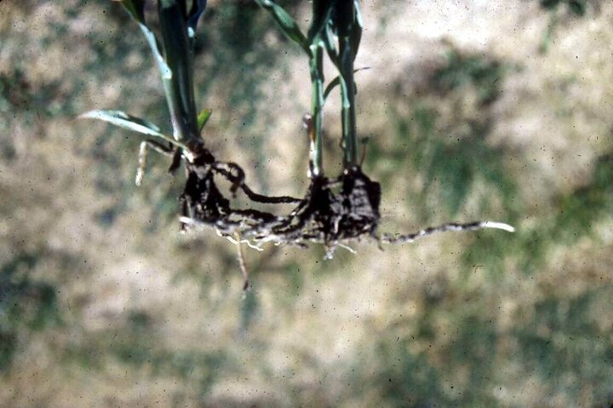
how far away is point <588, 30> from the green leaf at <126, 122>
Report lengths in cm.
26.1 centimeters
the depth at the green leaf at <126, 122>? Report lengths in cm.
35.0 centimeters
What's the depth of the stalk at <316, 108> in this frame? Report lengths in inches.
14.2 inches
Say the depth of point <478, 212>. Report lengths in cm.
48.1 centimeters
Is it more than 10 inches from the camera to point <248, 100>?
yes
